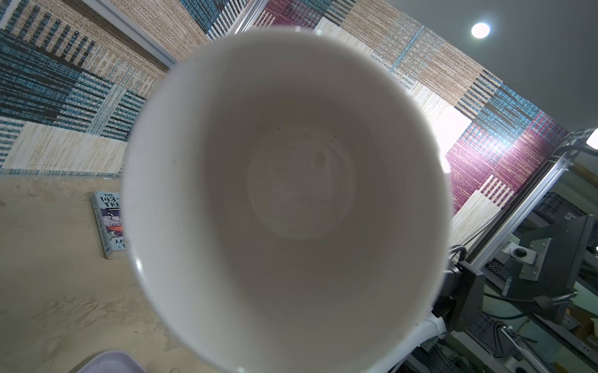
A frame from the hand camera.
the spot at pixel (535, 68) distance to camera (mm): 609
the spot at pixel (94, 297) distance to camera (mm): 357
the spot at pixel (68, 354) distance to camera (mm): 281
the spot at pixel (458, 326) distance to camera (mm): 349
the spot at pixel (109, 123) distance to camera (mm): 577
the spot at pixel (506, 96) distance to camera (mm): 622
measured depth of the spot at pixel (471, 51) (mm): 630
